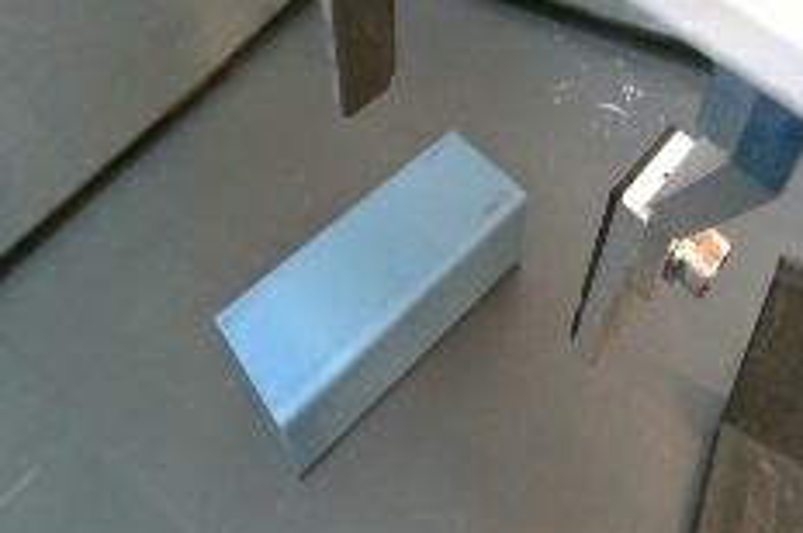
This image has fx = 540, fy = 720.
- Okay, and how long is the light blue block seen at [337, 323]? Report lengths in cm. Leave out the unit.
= 9.8
